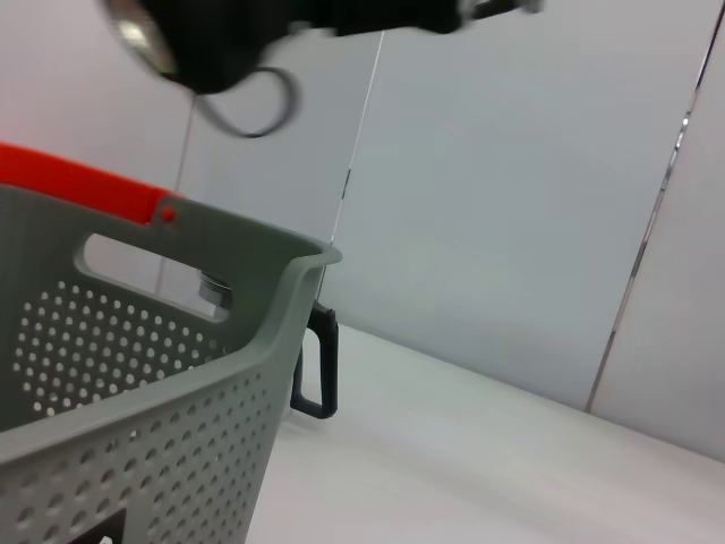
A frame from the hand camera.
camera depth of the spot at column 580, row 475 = 0.658 m
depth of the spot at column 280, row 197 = 0.786 m
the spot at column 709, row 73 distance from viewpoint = 0.787 m
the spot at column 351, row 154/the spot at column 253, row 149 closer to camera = the spot at column 253, row 149
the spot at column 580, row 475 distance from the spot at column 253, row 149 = 0.460 m
